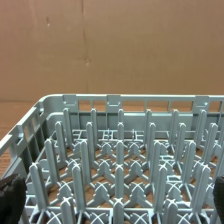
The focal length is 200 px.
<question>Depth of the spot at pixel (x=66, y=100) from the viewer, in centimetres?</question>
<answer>42.0 cm</answer>
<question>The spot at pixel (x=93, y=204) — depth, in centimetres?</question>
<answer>29.7 cm</answer>
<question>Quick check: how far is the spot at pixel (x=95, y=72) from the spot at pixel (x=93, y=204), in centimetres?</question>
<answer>39.5 cm</answer>
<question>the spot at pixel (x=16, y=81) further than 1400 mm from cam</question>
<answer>no</answer>
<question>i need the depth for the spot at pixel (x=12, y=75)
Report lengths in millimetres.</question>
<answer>633 mm</answer>
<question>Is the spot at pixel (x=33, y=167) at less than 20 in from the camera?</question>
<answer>yes</answer>
